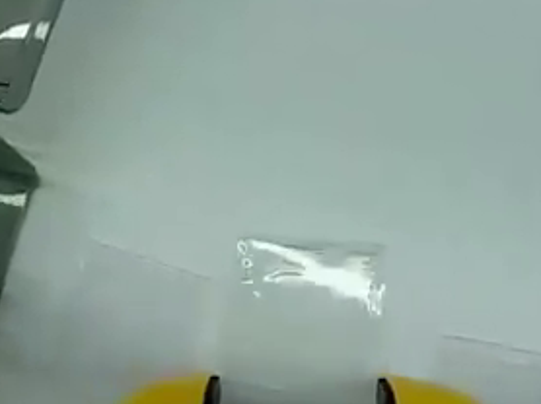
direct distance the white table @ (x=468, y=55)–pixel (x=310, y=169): 96 mm
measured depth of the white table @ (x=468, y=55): 165 mm
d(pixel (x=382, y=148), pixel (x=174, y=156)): 80 mm
